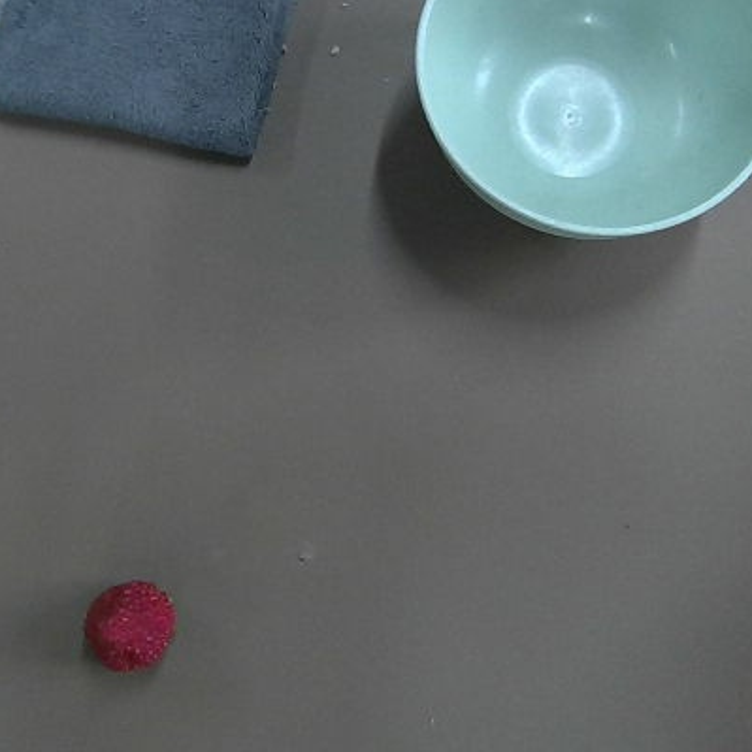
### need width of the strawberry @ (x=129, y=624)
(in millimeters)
33

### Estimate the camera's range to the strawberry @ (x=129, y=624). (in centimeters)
30.8

